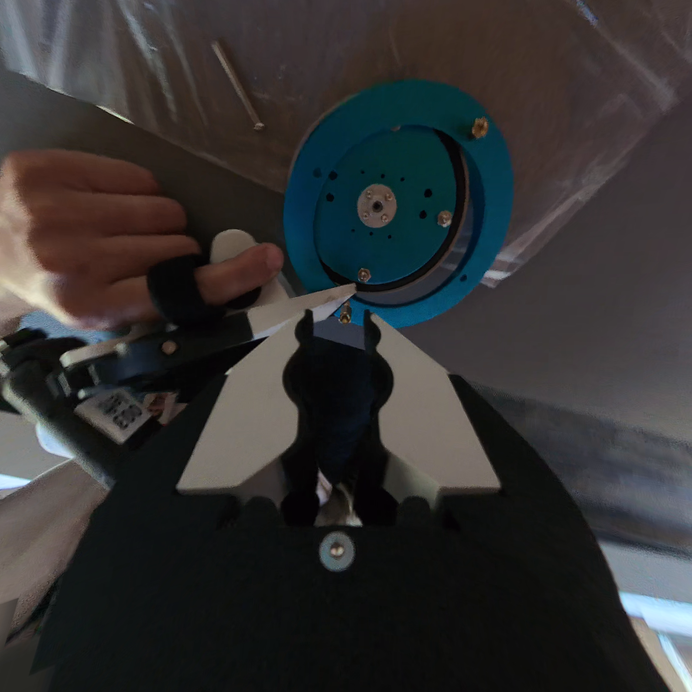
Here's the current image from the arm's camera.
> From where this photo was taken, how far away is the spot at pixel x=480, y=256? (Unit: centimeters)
17
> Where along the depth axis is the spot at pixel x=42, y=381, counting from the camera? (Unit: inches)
6
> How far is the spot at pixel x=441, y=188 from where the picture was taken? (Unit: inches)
6
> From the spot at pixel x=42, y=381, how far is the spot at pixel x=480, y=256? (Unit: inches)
10
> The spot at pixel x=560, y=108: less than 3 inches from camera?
no
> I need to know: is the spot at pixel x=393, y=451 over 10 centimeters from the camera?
no
